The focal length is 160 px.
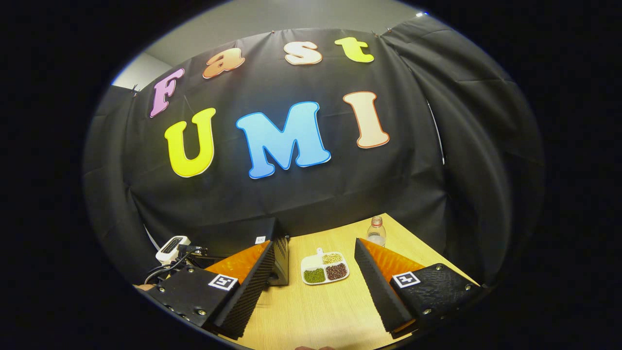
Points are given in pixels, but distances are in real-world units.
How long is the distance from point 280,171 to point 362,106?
465 millimetres

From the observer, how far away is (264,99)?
0.520 meters

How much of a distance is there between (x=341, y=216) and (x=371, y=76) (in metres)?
0.771

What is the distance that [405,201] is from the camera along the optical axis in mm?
666

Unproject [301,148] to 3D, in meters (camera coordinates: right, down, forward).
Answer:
(-0.038, -0.130, 0.580)

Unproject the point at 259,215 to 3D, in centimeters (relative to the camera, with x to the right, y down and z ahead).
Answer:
(-22.2, 17.4, 61.7)

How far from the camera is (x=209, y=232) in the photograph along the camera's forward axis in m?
0.488

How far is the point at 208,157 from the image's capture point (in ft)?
1.743

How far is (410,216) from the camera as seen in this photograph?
674mm

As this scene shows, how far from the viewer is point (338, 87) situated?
0.547 m

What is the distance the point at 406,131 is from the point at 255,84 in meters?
0.712

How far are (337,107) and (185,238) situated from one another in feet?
2.987

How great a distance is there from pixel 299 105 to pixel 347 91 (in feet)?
0.737

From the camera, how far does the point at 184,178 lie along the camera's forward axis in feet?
1.726

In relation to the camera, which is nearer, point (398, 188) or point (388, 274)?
point (388, 274)

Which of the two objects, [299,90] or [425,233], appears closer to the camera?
[299,90]

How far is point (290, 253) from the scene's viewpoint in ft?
1.881

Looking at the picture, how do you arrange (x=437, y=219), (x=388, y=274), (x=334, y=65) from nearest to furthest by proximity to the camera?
1. (x=388, y=274)
2. (x=334, y=65)
3. (x=437, y=219)

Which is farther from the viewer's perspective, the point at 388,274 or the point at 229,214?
the point at 229,214

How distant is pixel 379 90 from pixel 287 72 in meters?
0.422

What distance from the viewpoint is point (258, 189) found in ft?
1.946

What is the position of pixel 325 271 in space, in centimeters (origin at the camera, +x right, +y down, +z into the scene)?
(4.7, 34.3, 42.7)

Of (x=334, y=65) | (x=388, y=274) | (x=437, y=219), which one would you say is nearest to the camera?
(x=388, y=274)
